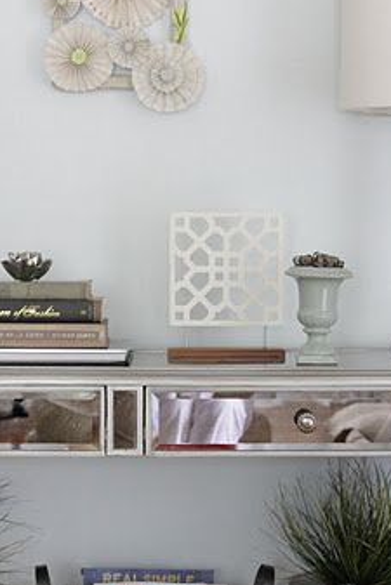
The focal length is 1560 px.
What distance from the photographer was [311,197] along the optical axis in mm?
3073

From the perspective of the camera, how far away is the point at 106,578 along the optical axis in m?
2.95

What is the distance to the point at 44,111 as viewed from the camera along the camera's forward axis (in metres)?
3.05

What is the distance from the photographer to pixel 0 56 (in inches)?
120

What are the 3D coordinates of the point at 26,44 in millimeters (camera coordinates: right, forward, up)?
(-328, 3042, 484)

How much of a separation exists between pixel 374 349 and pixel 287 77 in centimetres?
56

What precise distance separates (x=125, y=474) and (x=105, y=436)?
462 mm

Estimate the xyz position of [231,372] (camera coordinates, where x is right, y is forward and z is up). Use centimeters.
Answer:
(6, 265, -14)

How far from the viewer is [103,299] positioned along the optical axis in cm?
282

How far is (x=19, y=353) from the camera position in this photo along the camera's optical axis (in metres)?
2.70

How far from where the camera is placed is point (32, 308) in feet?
9.02

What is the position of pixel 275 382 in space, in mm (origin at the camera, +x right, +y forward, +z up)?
(135, 2639, -153)

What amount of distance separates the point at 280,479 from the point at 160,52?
2.86ft

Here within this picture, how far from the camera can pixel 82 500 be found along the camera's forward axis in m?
3.09

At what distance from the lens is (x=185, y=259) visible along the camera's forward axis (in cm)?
290

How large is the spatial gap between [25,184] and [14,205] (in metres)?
0.05

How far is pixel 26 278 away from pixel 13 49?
19.0 inches

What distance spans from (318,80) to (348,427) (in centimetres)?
76
